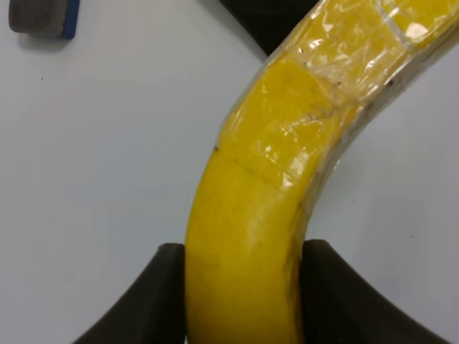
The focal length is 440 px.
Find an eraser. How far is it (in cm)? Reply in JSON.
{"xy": [51, 18], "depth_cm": 36.1}
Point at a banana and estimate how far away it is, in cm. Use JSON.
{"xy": [353, 54], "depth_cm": 9.4}
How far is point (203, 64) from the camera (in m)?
0.339
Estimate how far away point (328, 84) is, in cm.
9.4
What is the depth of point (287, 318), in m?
0.094
